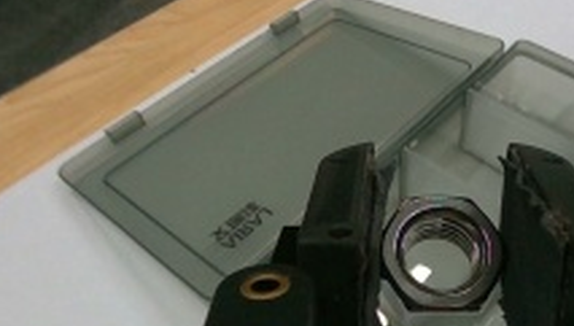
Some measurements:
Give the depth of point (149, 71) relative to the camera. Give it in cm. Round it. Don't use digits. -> Forty centimetres.
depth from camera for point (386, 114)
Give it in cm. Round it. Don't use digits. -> Thirty-one centimetres.
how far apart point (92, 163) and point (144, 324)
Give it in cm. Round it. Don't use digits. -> Ten centimetres.
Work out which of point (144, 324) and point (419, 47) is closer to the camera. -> Point (144, 324).
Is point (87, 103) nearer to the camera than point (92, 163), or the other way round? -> Point (92, 163).
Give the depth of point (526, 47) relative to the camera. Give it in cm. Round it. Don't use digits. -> Twenty-eight centimetres.
